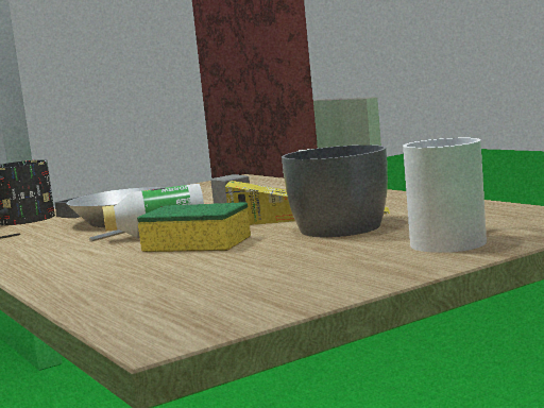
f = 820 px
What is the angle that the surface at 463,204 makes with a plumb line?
0°
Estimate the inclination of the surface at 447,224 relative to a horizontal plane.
90°
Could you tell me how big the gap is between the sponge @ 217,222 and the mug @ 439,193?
193 millimeters
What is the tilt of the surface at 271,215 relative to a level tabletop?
90°
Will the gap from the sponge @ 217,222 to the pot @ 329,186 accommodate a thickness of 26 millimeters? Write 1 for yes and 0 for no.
1
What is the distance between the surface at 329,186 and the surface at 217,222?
126 millimeters
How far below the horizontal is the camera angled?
9°
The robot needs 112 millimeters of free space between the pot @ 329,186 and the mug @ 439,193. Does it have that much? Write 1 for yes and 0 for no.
0
